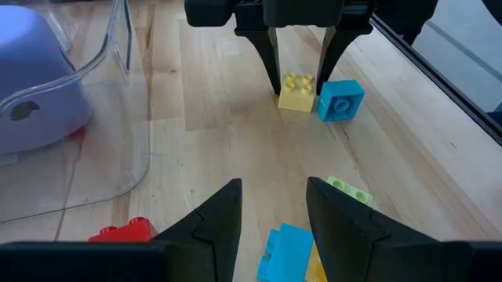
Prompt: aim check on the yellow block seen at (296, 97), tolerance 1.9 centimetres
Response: No

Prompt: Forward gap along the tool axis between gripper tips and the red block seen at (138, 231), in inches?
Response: 0.7 inches

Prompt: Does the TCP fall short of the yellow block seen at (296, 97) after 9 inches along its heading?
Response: No

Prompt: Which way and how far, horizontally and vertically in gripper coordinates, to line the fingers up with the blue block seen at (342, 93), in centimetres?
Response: Right: 6.6 centimetres, then up: 2.1 centimetres

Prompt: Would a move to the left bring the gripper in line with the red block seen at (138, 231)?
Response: Yes

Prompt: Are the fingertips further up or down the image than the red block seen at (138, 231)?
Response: Up

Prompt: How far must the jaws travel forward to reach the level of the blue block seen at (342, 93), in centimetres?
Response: 12.3 centimetres

